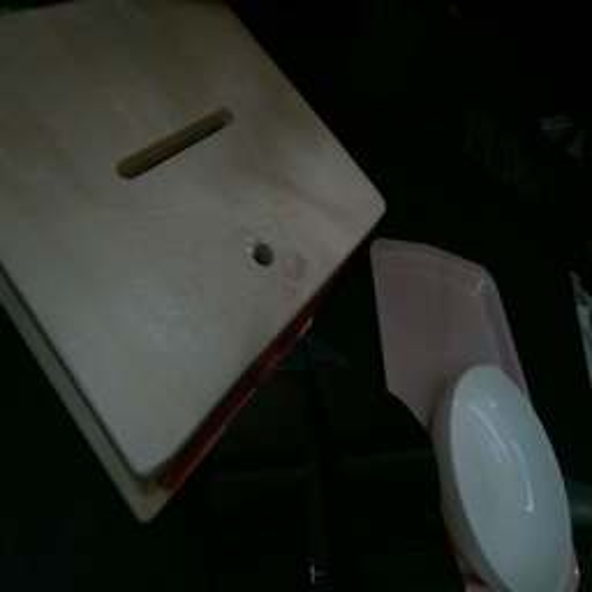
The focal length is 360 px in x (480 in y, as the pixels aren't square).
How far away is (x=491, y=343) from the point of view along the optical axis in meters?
0.349

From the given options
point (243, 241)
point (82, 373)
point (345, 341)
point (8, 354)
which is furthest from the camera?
point (345, 341)

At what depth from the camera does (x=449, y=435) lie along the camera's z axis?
0.798 ft

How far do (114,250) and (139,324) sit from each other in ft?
0.075

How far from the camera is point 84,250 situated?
121 mm

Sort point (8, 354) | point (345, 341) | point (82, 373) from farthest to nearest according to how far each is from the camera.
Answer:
point (345, 341) → point (8, 354) → point (82, 373)

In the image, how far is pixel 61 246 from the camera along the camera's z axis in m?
0.119

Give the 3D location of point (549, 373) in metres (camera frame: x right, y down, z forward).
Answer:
(0.263, 0.059, 0.375)

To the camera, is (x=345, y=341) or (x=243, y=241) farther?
(x=345, y=341)

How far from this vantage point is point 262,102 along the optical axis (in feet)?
0.579

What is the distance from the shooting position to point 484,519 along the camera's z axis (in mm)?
270

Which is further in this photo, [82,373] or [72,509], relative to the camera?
[72,509]

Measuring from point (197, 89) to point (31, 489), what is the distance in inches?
6.65

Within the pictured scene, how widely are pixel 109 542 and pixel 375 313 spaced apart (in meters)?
0.220

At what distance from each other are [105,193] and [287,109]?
0.092m

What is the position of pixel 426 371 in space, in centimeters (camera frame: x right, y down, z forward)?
(10.9, 4.6, 30.6)

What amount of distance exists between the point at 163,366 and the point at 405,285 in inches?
10.12

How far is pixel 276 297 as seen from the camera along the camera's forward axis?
14.1cm

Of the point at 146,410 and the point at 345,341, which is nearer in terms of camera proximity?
the point at 146,410

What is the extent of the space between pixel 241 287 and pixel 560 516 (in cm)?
28.5

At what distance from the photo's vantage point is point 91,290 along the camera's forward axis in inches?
4.64

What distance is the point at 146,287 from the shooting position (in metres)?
0.124

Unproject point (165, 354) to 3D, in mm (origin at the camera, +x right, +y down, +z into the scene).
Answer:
(-43, 14, 119)
